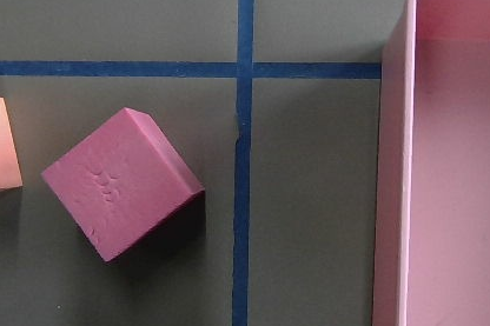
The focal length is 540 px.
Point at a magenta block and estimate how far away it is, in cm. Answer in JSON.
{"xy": [123, 179], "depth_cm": 30.0}
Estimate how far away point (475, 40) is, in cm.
34.2
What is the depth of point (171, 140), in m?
0.36
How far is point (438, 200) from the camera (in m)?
0.34
